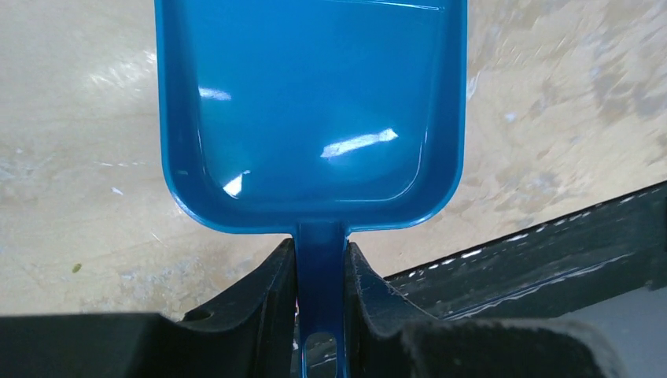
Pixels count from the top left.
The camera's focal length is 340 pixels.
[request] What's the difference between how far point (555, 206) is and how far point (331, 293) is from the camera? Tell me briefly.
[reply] The gap is 175 mm.
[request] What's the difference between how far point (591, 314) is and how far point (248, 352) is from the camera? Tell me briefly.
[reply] The gap is 292 mm.
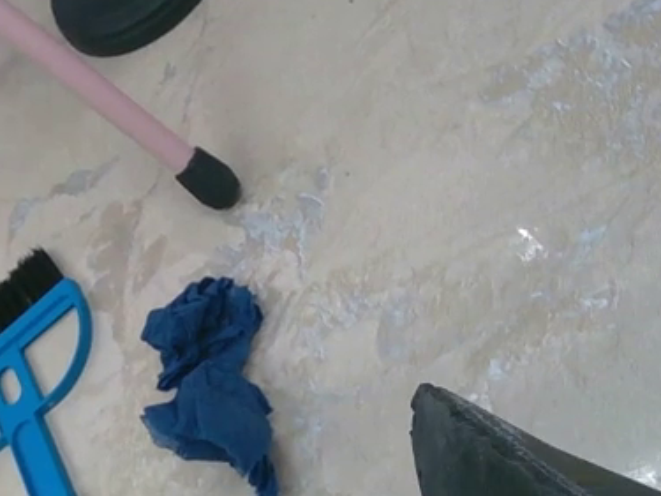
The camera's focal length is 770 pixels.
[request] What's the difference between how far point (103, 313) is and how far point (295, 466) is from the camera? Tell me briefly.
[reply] The gap is 61 mm.
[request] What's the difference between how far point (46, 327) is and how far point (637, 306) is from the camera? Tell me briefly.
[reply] The gap is 79 mm.
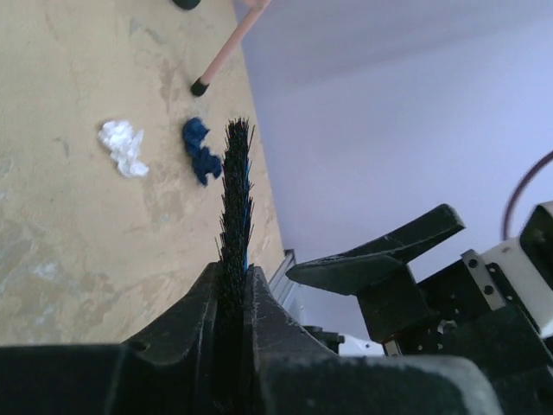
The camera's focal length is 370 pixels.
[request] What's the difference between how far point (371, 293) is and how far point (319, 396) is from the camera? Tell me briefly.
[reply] The gap is 253 mm.
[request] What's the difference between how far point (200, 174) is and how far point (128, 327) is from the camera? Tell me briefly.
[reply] The gap is 143 mm.
